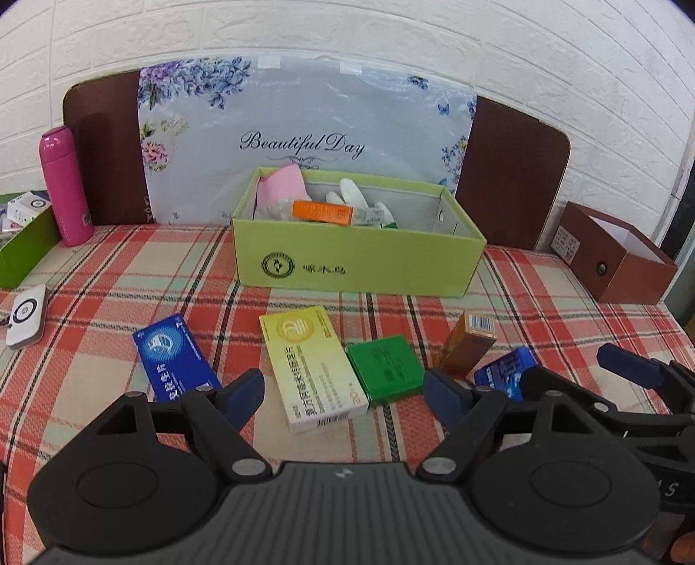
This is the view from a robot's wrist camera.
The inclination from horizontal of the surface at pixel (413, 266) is 89 degrees.
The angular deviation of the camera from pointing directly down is 51 degrees.
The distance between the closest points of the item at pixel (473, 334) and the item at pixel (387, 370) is 1.8 cm.
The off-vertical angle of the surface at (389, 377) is 90 degrees.
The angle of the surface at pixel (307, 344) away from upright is 89 degrees.
